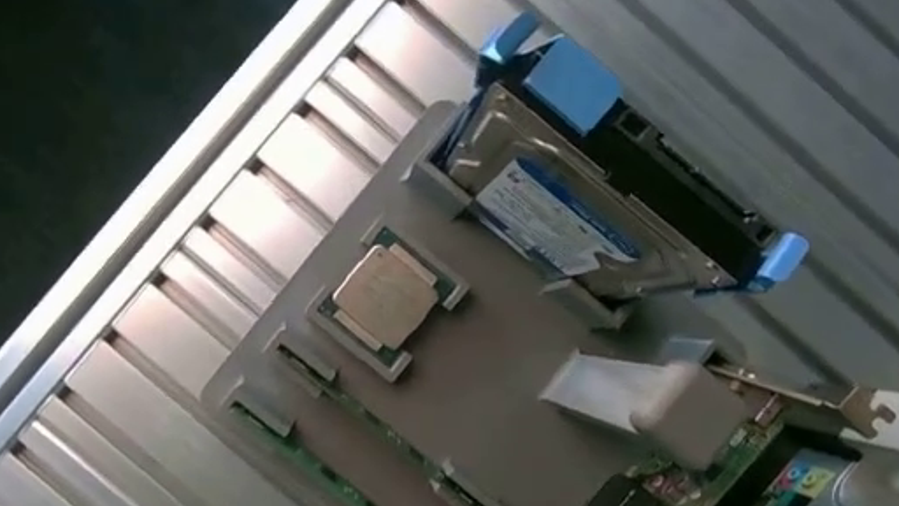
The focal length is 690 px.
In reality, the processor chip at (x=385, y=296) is 0.04 m wide.
